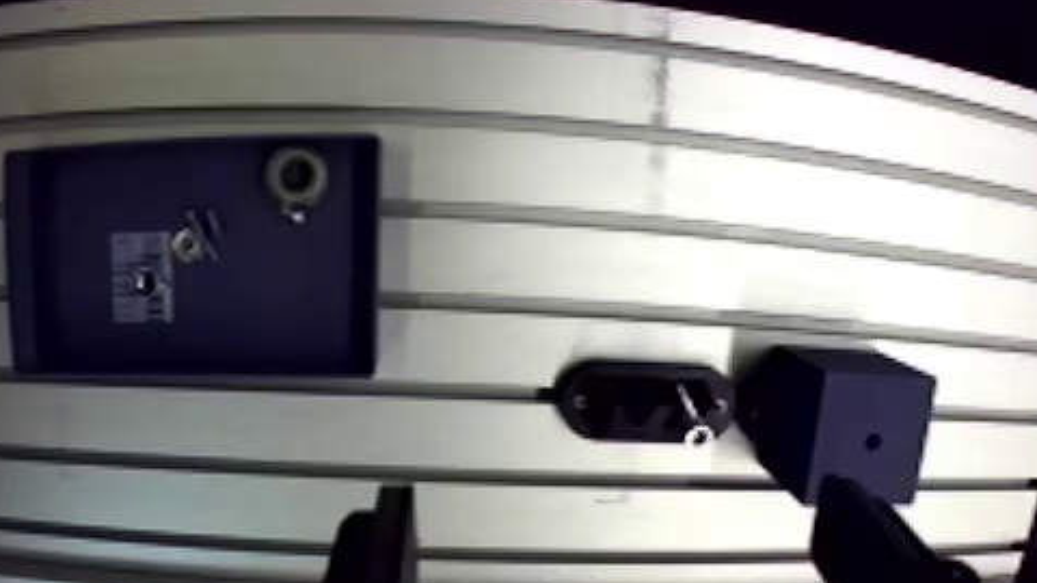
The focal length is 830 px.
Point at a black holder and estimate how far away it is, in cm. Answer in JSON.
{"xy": [612, 398], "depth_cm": 45.3}
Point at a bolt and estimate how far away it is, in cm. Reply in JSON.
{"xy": [694, 419], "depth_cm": 45.1}
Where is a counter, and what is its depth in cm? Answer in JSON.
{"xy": [491, 273], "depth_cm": 44.8}
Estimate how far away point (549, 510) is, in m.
0.49
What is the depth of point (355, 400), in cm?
46.3
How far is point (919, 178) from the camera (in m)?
0.45
